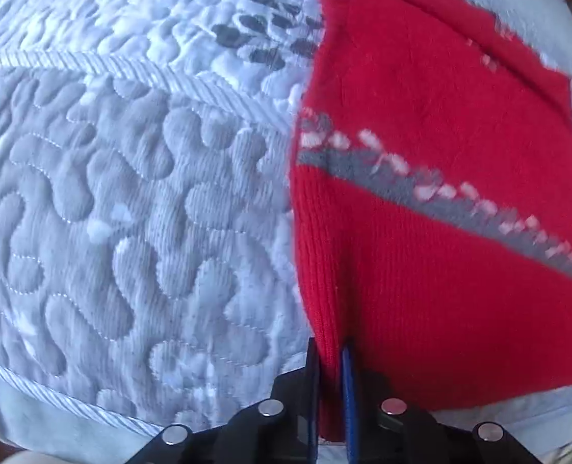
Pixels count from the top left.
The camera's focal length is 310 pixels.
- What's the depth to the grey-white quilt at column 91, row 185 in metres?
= 0.124
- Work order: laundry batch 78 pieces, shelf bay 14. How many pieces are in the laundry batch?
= 78 pieces
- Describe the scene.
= A red knitted item with a grey and whitish band lies on a pale quilted cover. Dark gripper fingers at the bottom of the view are at the edge of the red fabric.
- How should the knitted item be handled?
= Grip a fold of the fabric gently and lift slowly so the knit doesn't snag or stretch.
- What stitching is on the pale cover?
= It has curving, meandering quilted stitching, with straighter bands running across it.
